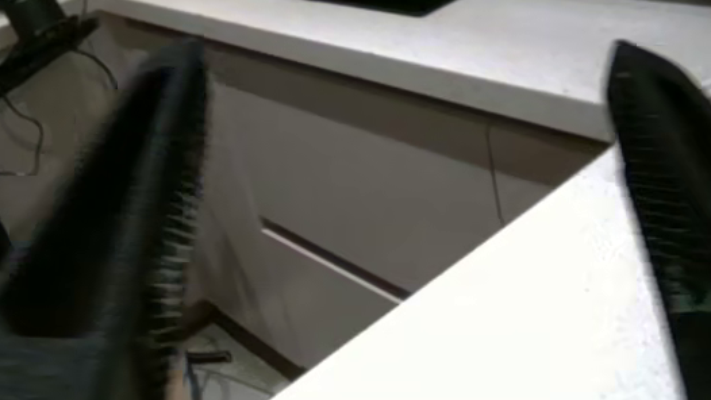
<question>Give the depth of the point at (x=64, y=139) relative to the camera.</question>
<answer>That's 160.6 cm.</answer>
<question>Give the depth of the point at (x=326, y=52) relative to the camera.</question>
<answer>That's 108.0 cm.</answer>
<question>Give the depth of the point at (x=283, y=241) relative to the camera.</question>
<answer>That's 149.0 cm.</answer>
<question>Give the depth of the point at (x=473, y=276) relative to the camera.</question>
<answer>That's 61.4 cm.</answer>
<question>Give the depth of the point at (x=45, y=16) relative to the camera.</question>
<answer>That's 136.8 cm.</answer>
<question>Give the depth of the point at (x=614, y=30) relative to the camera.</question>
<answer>That's 92.0 cm.</answer>
